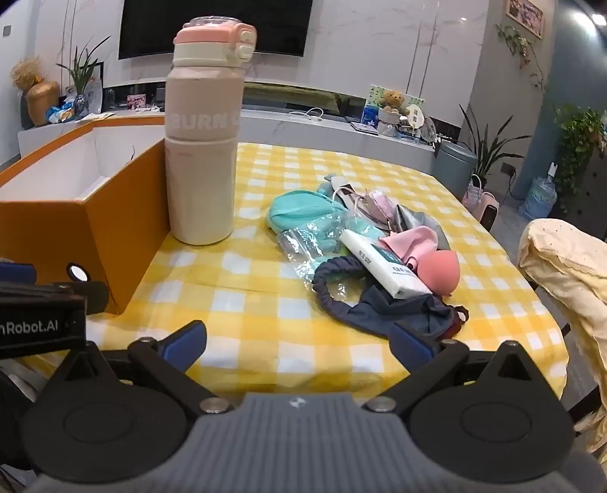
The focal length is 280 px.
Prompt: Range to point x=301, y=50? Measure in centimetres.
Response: approx. 128.1 centimetres

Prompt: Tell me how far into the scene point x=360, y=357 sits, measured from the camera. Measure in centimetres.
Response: approx. 22.5 centimetres

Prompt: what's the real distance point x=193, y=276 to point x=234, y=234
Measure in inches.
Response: approx. 3.4 inches

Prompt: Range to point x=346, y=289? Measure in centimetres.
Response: approx. 28.5 centimetres

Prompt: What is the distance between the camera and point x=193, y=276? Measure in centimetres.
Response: approx. 26.6 centimetres

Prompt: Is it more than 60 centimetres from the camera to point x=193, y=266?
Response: no

